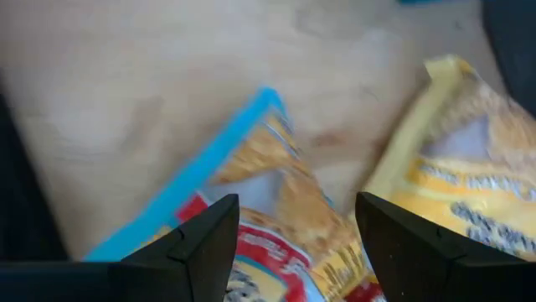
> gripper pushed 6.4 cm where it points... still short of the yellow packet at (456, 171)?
No
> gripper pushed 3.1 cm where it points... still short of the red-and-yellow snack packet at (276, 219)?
No
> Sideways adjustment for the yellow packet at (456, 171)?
Approximately 9.4 cm right.
